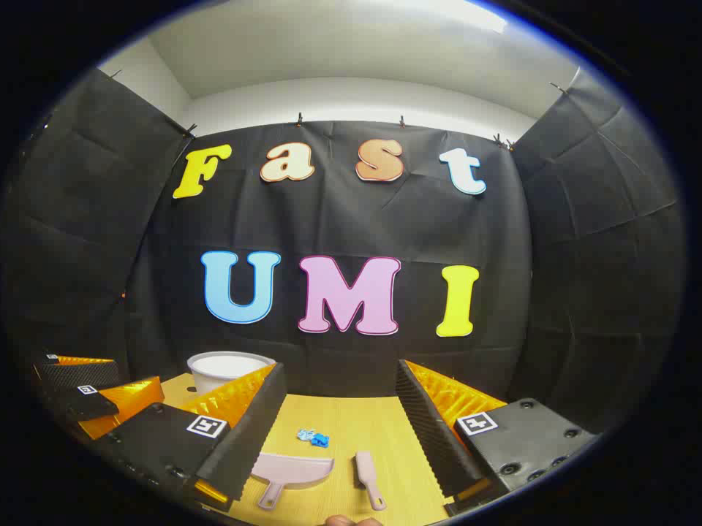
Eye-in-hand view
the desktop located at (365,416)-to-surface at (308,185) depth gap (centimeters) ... 21.2
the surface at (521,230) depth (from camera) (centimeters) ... 86.2
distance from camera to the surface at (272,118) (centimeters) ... 89.8
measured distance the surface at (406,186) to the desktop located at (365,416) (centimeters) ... 97.8
